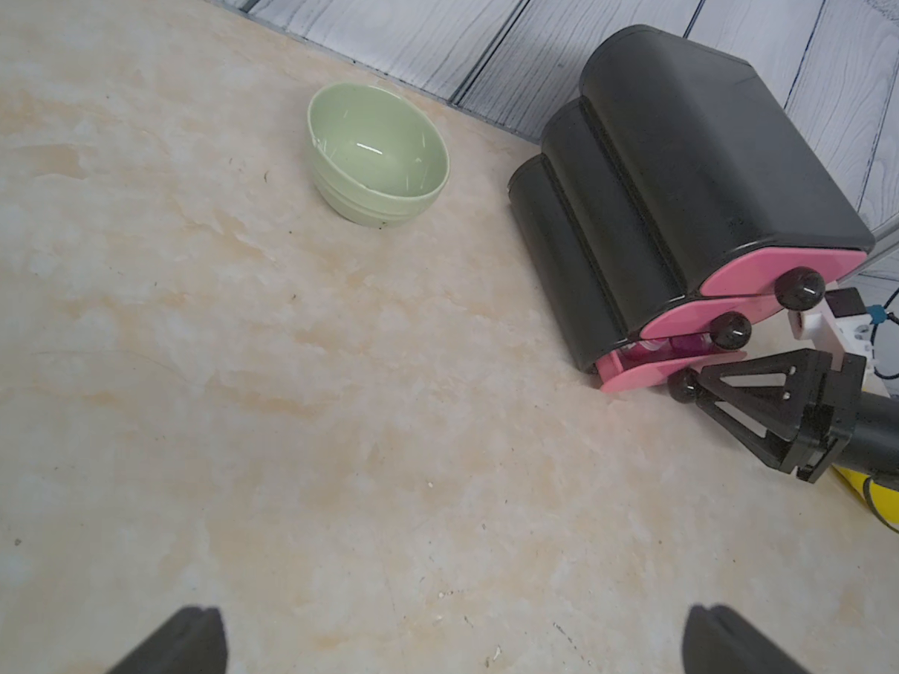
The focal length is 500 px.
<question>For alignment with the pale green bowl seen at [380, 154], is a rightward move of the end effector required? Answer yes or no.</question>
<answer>no</answer>
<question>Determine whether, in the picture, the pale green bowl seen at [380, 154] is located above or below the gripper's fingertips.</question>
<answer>above</answer>
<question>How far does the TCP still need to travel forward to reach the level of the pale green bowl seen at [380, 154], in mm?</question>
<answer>369</answer>
